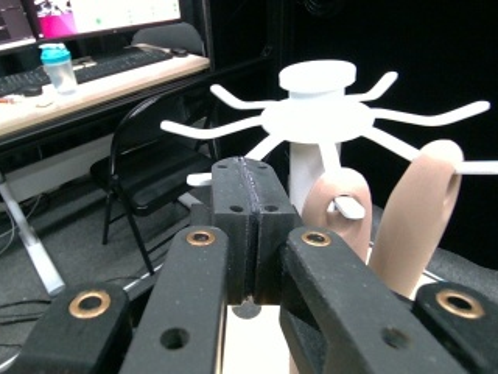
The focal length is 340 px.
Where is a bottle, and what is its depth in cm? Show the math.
Position in the image: (56, 58)
Endpoints: (46, 71), (70, 66)
Apparent span = √((70 − 46)² + (71 − 66)²) = 25 px
True span ≈ 8.0 cm
Depth = focal length × true span / apparent span = 340 × 8.0 / 25 = 108.8 cm
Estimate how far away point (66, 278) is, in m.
1.46
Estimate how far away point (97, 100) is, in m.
1.14
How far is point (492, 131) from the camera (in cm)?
100.9
